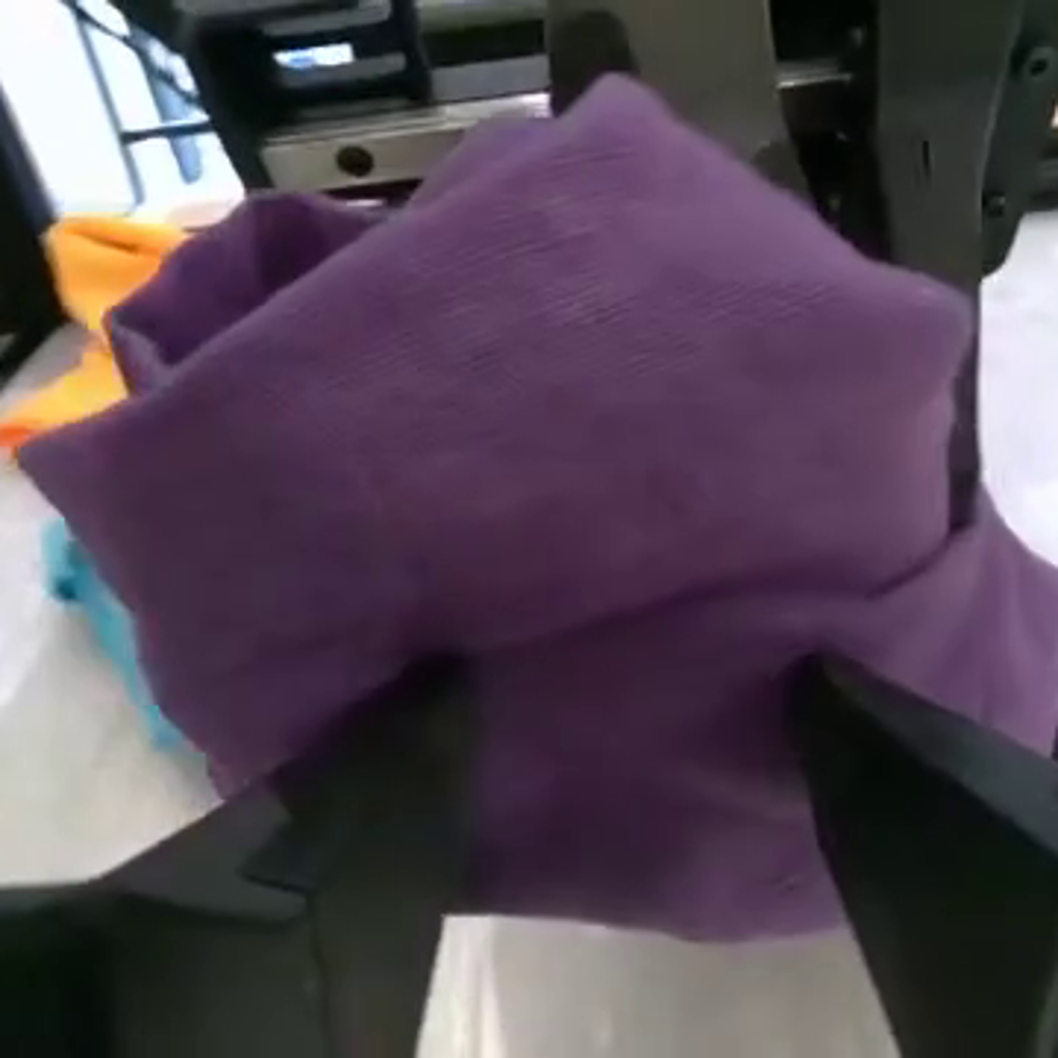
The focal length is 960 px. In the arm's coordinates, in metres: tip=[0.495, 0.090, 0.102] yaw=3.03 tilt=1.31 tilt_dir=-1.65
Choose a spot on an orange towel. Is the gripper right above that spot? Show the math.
Orange towel: at (107, 251)
Going straight down, the gripper lands at: (642, 695)
Gap right in the picture ≈ -0.213 m
Gap up in the picture ≈ 0.335 m
Picture right, in the arm's axes = (cos(yaw), sin(yaw)) = (cos(3.03), sin(3.03)) = (-0.994, 0.111)
Picture up, in the arm's axes = (-sin(yaw), cos(yaw)) = (-0.111, -0.994)
Move = gap right × picture right + gap up × picture up = -0.213 × (-0.994, 0.111) + 0.335 × (-0.111, -0.994) = (0.175, -0.357) m
New position = tip + move = (0.495, 0.090) + (0.175, -0.357) = (0.670, -0.267) m
Distance to move = √(0.175² + (-0.357)²) = 0.398 m
Lined up (within 0.02 m)? 0.398 ≥ 0.02, so no
